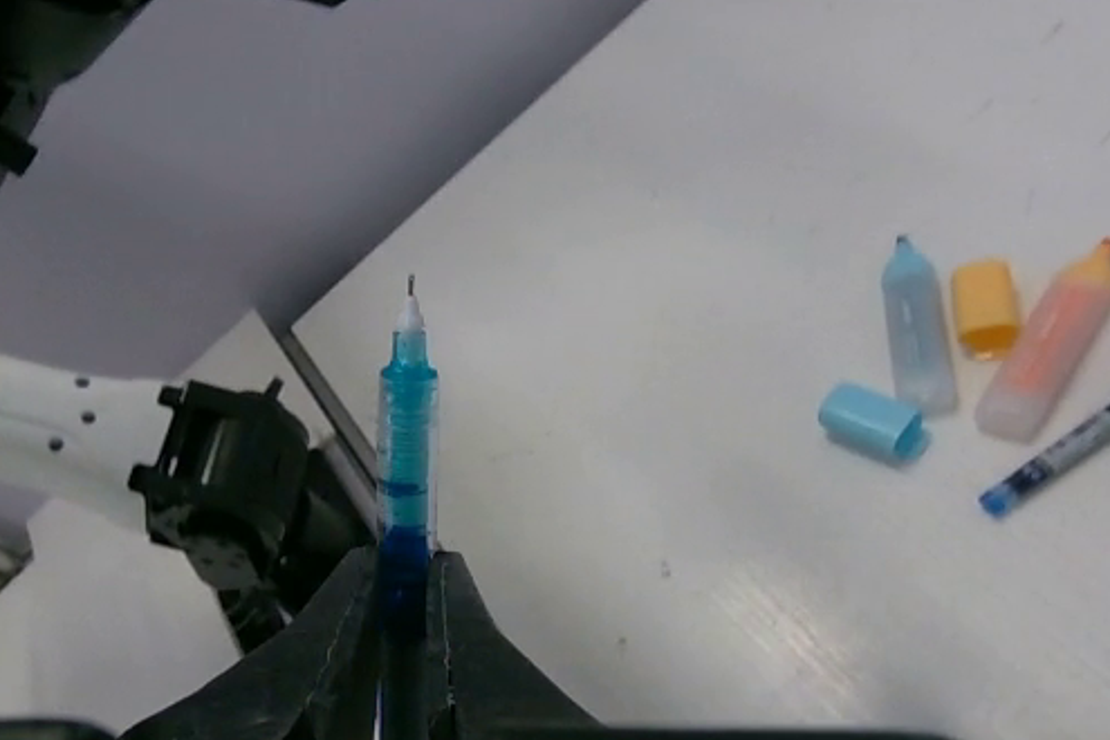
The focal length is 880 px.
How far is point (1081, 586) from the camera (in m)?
0.325
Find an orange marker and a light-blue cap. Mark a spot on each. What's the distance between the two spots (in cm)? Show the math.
Orange marker: at (1064, 324), depth ~ 36.7 cm
Light-blue cap: at (859, 418), depth ~ 38.9 cm
Difference across the image ~ 8.6 cm
Depth difference = 38.9 - 36.7 = 2.2 cm
Total distance = sqrt(difference across the image**2 + depth difference**2) = sqrt(8.6**2 + 2.2**2) = 8.9 cm
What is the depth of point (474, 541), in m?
0.492
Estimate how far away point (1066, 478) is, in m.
0.347
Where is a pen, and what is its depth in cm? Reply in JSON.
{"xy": [1099, 429], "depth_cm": 34.6}
